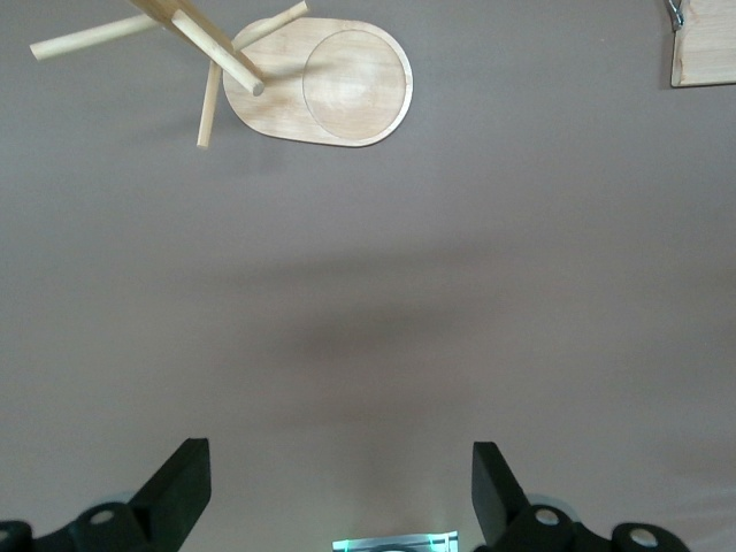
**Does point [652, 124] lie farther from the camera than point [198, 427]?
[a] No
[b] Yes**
a

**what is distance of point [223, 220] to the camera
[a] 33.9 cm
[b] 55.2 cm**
b

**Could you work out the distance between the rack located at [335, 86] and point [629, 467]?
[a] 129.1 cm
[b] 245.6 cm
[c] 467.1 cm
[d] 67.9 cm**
d

